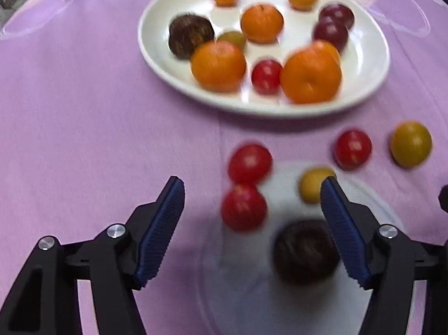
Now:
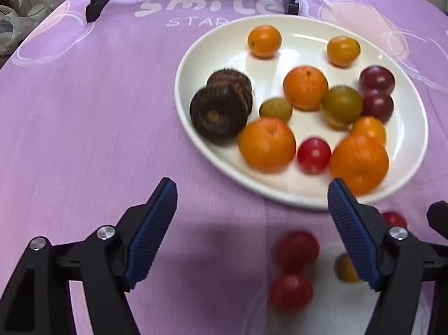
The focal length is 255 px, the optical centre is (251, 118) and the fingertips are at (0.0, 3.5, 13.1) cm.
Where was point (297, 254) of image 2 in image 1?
[248, 164]
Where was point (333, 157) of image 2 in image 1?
[283, 71]
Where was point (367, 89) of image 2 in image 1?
[322, 19]
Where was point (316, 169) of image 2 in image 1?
[268, 86]
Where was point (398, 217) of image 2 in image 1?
[361, 135]
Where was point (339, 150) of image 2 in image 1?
[288, 63]
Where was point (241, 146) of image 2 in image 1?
[192, 65]
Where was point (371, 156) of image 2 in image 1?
[319, 65]
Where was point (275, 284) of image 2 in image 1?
[227, 200]
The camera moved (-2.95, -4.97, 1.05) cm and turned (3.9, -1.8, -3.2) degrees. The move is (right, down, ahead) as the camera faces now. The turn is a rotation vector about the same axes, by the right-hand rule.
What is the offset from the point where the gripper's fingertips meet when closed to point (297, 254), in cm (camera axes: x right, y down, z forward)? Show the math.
In image 1: (248, 164)
Lens distortion: too large to triangulate
Estimated depth: about 14.9 cm
Right of the camera: about 3.0 cm
Down from the camera: about 9.0 cm
Offset = (right, down, depth) - fingertips = (3.0, 9.0, 14.9) - (0.0, 3.5, 13.1) = (3.0, 5.5, 1.8) cm
Between the fingers? no
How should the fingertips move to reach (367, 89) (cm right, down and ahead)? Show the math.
In image 1: (322, 19)
Lens distortion: too large to triangulate
Estimated depth: about 25.0 cm
Right of the camera: about 12.3 cm
Down from the camera: about -3.1 cm
Offset = (right, down, depth) - fingertips = (12.3, -3.1, 25.0) - (0.0, 3.5, 13.1) = (12.3, -6.6, 11.9) cm
Between the fingers? no
